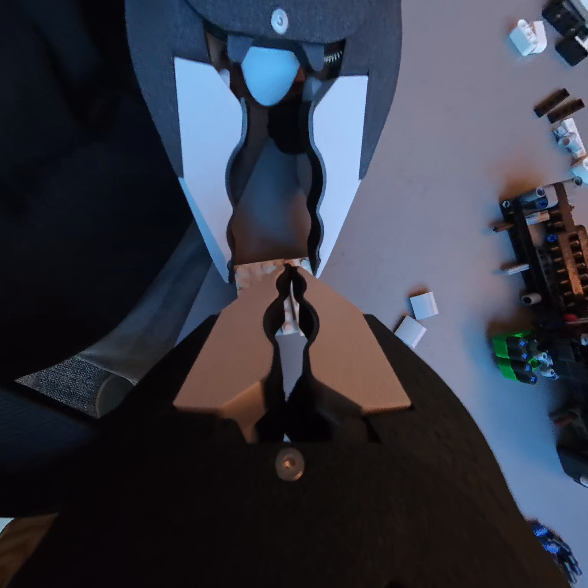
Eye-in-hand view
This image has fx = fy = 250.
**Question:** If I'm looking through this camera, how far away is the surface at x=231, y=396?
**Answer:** About 66 mm from the camera.

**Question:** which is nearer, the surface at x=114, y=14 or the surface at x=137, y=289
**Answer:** Looks like the surface at x=114, y=14.

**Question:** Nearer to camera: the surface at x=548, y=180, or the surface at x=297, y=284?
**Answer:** The surface at x=297, y=284 is closer.

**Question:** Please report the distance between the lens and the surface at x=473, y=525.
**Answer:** I'd estimate 42 mm.

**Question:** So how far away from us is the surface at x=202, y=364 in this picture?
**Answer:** That's 75 mm.

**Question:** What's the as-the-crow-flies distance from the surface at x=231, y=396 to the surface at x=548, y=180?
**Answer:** Best guess: 277 mm.

